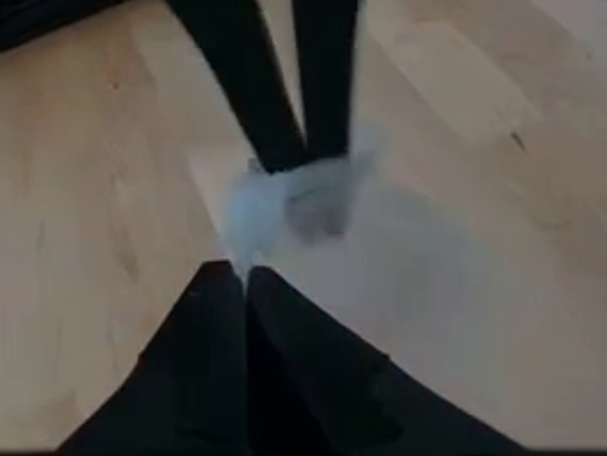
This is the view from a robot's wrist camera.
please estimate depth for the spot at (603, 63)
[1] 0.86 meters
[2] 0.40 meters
2
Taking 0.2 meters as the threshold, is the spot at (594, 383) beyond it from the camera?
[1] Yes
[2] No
1
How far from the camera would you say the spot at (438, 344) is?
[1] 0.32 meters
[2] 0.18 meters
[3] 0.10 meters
1
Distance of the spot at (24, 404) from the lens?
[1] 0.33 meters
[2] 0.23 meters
1
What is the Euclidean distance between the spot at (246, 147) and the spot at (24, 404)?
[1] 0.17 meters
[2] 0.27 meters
1
